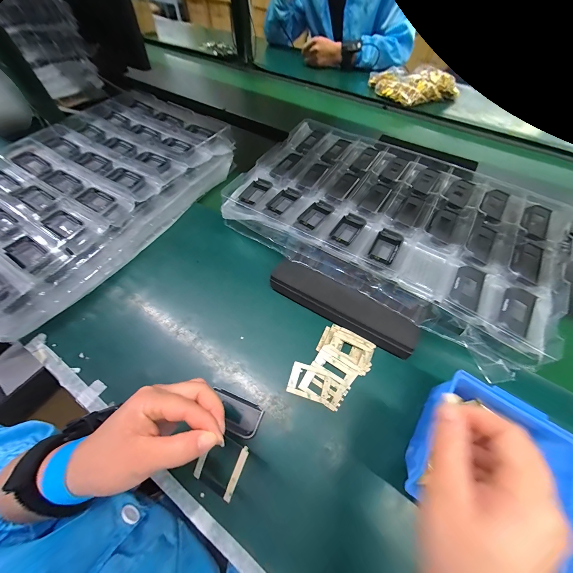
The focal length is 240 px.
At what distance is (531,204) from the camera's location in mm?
408

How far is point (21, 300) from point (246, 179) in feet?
1.220

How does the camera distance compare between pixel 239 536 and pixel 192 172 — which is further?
pixel 192 172

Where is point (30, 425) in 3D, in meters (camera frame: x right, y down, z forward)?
(-0.251, 0.137, 0.240)

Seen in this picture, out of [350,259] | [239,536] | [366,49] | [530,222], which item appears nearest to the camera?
[239,536]

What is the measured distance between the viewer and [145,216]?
42.8cm

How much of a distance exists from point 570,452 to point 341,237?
33.1cm

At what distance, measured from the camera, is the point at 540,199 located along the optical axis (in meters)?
0.408

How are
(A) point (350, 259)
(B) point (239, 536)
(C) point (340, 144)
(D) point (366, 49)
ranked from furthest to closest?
(D) point (366, 49) → (C) point (340, 144) → (A) point (350, 259) → (B) point (239, 536)

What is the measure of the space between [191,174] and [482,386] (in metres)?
0.552

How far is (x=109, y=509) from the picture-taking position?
0.235m

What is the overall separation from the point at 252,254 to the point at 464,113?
0.820 metres

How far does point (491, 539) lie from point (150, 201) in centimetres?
53.4

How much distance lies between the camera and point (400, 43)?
0.904 m

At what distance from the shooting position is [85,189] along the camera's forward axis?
408 mm

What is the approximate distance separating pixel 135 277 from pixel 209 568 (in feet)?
1.321

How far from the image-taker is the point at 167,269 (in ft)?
1.415

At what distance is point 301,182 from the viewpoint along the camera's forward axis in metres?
0.445

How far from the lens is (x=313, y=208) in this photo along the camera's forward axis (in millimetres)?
406

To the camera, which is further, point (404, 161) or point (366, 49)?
point (366, 49)

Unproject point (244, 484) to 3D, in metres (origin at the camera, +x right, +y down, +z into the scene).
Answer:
(-0.049, 0.229, 0.282)

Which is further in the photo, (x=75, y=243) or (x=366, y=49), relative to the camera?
(x=366, y=49)

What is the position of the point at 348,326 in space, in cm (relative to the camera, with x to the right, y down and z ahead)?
(8.8, 5.7, 35.0)
